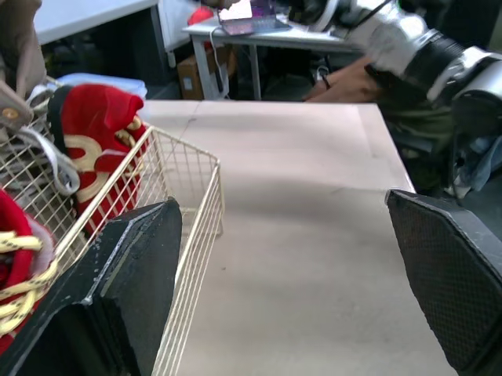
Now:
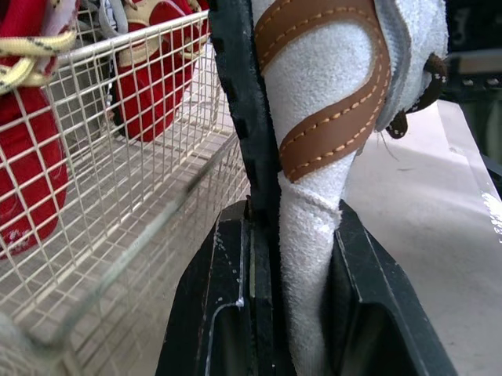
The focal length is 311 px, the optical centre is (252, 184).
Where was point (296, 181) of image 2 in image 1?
moved
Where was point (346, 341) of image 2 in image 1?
on the gripper
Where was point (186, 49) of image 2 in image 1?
[127, 171]
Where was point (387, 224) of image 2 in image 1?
[327, 254]
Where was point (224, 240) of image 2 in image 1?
on the gripper
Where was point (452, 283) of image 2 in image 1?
[382, 294]
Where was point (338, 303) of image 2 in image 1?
on the gripper
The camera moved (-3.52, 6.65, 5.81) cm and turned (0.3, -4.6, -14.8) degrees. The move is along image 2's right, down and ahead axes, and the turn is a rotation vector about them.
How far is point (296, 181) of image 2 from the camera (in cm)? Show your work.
Same point in image 1: it moved, so can't triangulate
Estimated depth ≈ 6.2 cm
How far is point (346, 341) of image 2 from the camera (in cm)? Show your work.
Same point in image 1: it moves with the camera, so can't triangulate
Estimated depth ≈ 5.8 cm
